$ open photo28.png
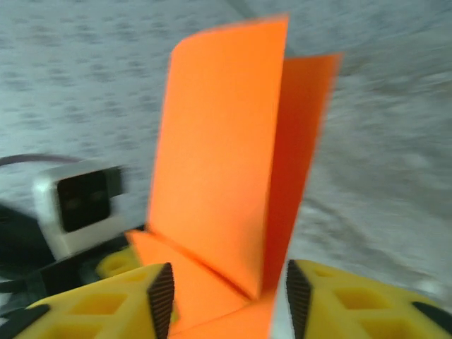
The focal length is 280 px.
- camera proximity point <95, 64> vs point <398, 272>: point <398, 272>
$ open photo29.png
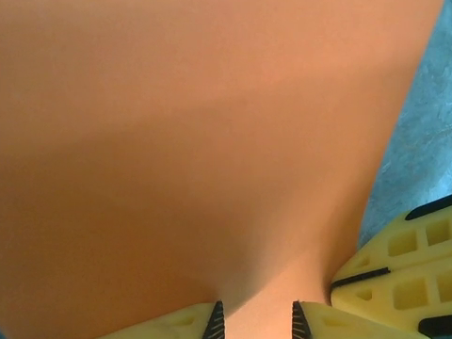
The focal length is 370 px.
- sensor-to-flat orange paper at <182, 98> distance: 7 cm
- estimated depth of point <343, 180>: 12 cm
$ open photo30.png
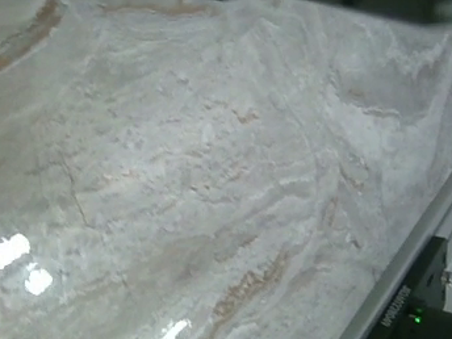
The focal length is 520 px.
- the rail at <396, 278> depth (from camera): 35 cm
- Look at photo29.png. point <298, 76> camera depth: 10 cm
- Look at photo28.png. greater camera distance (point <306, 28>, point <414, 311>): point <306, 28>
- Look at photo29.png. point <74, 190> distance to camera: 6 cm
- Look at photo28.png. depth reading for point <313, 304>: 7 cm
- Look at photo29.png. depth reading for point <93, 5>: 6 cm
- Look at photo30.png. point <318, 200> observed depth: 24 cm
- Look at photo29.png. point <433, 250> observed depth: 11 cm
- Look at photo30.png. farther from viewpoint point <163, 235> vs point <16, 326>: point <163, 235>
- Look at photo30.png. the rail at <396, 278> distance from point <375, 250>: 5 cm
